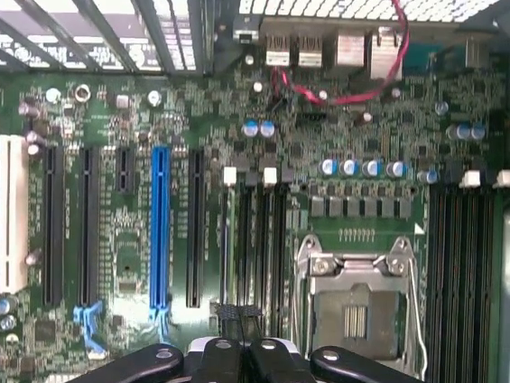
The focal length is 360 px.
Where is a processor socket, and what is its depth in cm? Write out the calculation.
Position in the image: (357, 309)
Edges: (306, 305), (417, 305)
Size in pixels = 417 − 306 = 111 px
Actual size ≈ 6.8 cm
Depth = focal length × actual size / size in pixels = 360 × 6.8 / 111 = 22.1 cm
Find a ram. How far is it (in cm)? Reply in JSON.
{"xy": [224, 233], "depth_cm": 21.0}
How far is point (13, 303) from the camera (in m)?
0.206
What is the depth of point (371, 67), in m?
0.182
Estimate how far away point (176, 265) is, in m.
0.210
